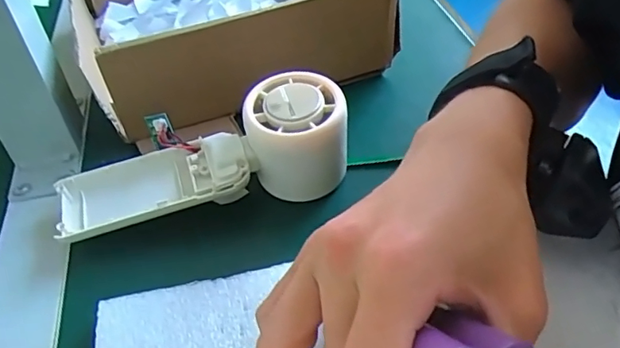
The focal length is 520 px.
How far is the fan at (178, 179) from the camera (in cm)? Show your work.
Opposite edges: (54, 184), (347, 133)
Real size ~ 16.9 cm
Size in the image = sqrt((347 - 54)**2 + (184 - 133)**2) = 297 px
Depth = focal length * real size / size in the image = 520 * 16.9 / 297 = 29.6 cm
